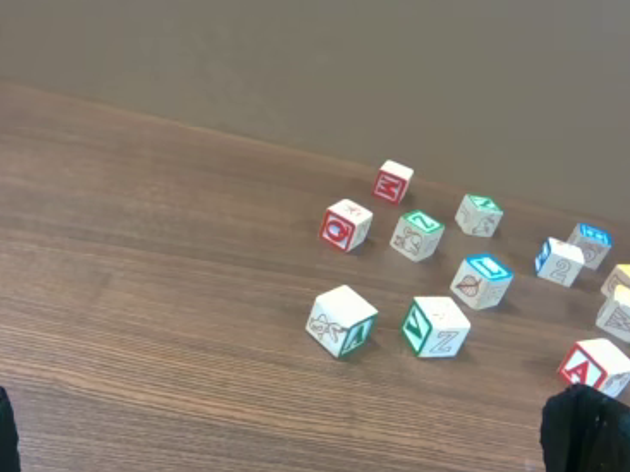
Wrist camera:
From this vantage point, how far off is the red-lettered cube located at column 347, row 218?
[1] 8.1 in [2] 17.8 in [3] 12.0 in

2

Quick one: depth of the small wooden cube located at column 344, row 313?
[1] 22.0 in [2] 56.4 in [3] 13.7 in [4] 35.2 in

3

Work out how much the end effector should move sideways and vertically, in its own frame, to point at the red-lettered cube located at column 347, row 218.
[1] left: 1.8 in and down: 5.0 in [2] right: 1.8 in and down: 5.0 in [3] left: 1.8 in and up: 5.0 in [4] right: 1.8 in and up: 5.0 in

2

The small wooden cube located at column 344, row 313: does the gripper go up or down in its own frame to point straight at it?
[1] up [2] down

2

